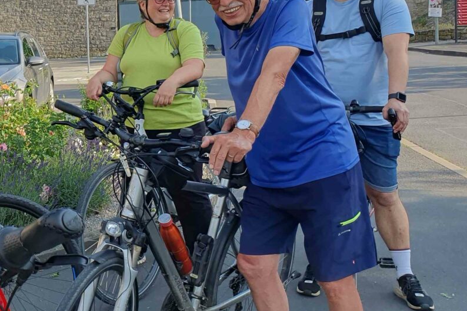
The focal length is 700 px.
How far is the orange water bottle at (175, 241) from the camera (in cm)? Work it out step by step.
Endpoints: (161, 214), (189, 274)
Actual span: about 28.9 cm
Apparent span = sqrt((189 - 161)^2 + (274 - 214)^2) = 66 px
Distance from the camera = focal length * actual span / apparent span = 700 * 28.9 / 66 = 306.5 cm
